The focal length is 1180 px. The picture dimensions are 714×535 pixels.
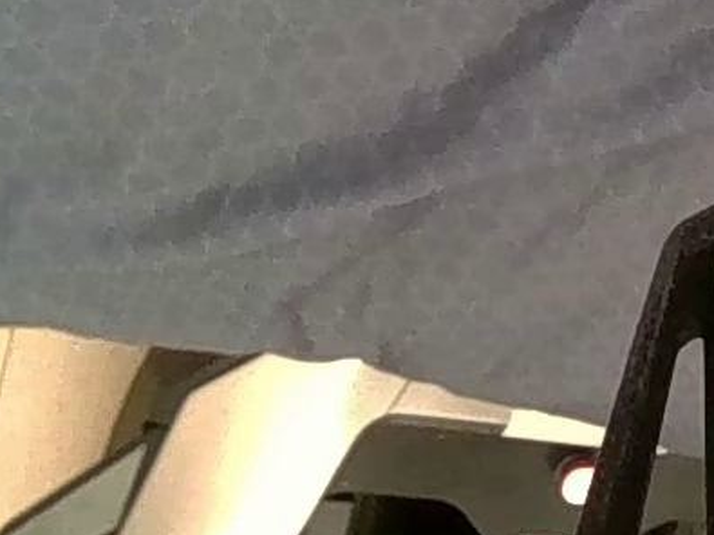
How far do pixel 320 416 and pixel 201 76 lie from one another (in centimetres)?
39.5

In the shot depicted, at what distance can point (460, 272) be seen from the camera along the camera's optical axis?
0.847 feet

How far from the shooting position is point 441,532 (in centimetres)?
71.2

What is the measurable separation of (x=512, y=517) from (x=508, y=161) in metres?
0.472

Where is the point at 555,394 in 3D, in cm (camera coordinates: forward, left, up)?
(29.3, -5.1, -3.2)

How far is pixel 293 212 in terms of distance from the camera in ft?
0.784

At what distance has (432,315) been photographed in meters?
0.270

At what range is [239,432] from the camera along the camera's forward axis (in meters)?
0.616

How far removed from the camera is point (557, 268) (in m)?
0.255

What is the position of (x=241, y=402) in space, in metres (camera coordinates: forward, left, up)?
(0.615, 0.053, -0.067)

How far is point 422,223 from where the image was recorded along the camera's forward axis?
0.249 meters

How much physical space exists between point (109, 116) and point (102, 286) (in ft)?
0.152

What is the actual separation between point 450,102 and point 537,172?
0.080 ft

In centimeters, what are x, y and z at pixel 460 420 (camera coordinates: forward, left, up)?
(62.7, -5.7, -8.1)

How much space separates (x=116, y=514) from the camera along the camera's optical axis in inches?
25.76

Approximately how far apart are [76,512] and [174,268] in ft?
1.397

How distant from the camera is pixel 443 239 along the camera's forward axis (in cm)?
25.1
